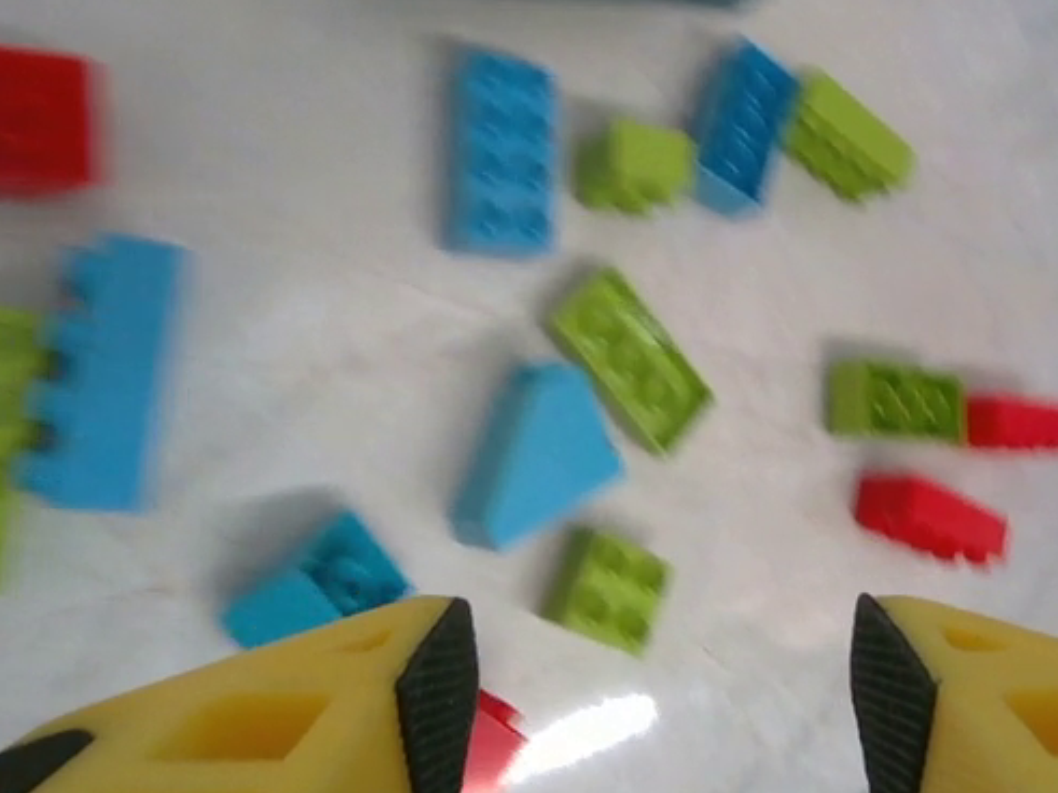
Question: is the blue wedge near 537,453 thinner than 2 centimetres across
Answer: no

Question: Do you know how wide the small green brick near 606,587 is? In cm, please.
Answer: 3.5

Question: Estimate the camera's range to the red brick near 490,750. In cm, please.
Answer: 22.7

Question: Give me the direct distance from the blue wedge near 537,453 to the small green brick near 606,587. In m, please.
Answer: 0.053

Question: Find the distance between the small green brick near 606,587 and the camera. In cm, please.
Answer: 26.7

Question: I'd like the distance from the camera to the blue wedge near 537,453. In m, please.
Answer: 0.248

